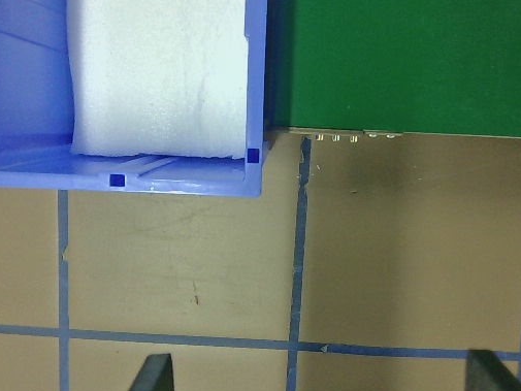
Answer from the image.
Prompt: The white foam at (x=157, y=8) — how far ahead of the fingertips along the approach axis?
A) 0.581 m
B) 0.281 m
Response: B

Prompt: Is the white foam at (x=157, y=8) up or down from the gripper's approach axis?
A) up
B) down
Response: A

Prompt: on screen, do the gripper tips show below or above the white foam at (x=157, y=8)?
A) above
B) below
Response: B

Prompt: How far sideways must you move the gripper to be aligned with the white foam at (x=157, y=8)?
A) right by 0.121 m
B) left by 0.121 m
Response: B

